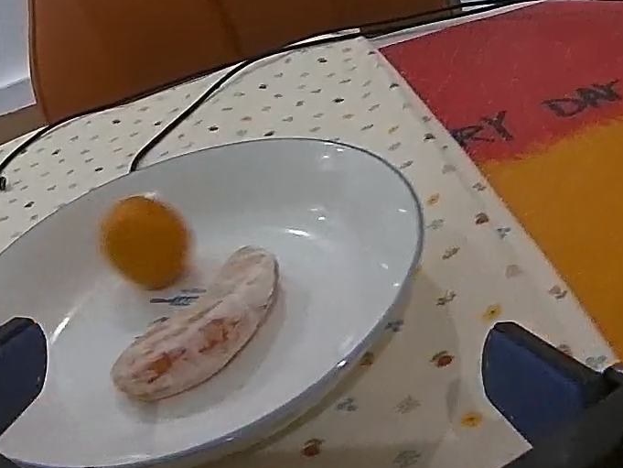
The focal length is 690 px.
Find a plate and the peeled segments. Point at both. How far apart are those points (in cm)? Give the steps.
Plate: at (334, 199), depth ~ 30.8 cm
Peeled segments: at (206, 336), depth ~ 24.8 cm
Offset across the image ~ 7.2 cm
Depth offset = 30.8 - 24.8 = 6.0 cm
Straight-line distance = sqrt(offset across the image**2 + depth offset**2) = sqrt(7.2**2 + 6.0**2) = 9.4 cm
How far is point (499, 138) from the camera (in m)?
0.368
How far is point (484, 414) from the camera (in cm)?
20.5
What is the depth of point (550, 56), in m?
0.439
